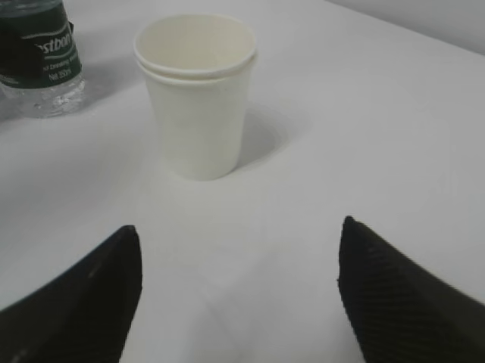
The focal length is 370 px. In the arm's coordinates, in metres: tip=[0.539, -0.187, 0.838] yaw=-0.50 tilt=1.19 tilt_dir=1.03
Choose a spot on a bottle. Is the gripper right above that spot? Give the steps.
Bottle: at (42, 54)
Where the gripper would land: (222, 335)
Offset right in the picture ≈ -0.134 m
Offset up in the picture ≈ 0.180 m
Picture right, in the arm's axes = (cos(yaw), sin(yaw)) = (cos(-0.50), sin(-0.50)) = (0.878, -0.479)
Picture up, in the arm's axes = (-sin(yaw), cos(yaw)) = (0.479, 0.878)
Move = offset right · picture right + offset up · picture up = -0.134 · (0.878, -0.479) + 0.180 · (0.479, 0.878) = (-0.031, 0.222) m
Target = tip + move = (0.539, -0.187) + (-0.031, 0.222) = (0.508, 0.035) m
Distance to move = √((-0.031)² + 0.222²) = 0.224 m
Lined up (within 0.02 m)? 0.224 ≥ 0.02, so no
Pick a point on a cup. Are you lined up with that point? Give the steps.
Cup: at (195, 97)
Where the gripper would land: (222, 335)
Offset right in the picture ≈ -0.022 m
Offset up in the picture ≈ 0.101 m
Picture right, in the arm's axes = (cos(yaw), sin(yaw)) = (cos(-0.50), sin(-0.50)) = (0.878, -0.479)
Picture up, in the arm's axes = (-sin(yaw), cos(yaw)) = (0.479, 0.878)
Move = offset right · picture right + offset up · picture up = -0.022 · (0.878, -0.479) + 0.101 · (0.479, 0.878) = (0.029, 0.099) m
Target = tip + move = (0.539, -0.187) + (0.029, 0.099) = (0.568, -0.088) m
Distance to move = √(0.029² + 0.099²) = 0.103 m
Lined up (within 0.02 m)? 0.103 ≥ 0.02, so no
